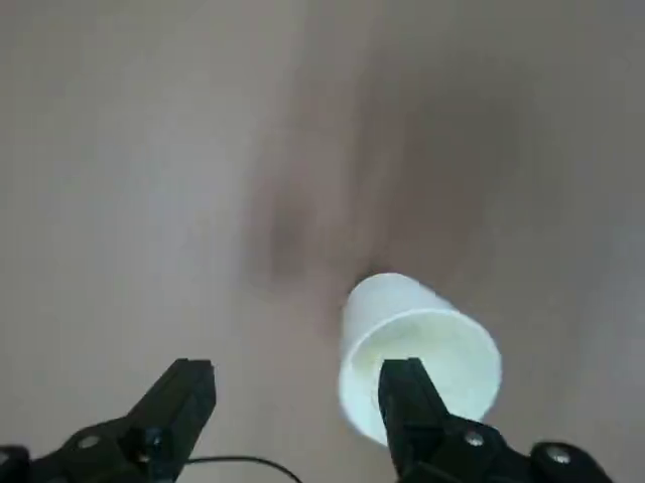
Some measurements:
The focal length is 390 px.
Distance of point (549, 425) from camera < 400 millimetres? Yes
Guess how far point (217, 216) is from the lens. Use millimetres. Roughly 242 millimetres from the viewpoint.
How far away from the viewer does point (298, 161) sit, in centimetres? Around 23.7 centimetres.
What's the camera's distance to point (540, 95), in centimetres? About 23.6 centimetres.
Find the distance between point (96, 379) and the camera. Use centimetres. It's roughly 26.5 centimetres from the lens.
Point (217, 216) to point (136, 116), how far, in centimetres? Around 7.4 centimetres, point to point.
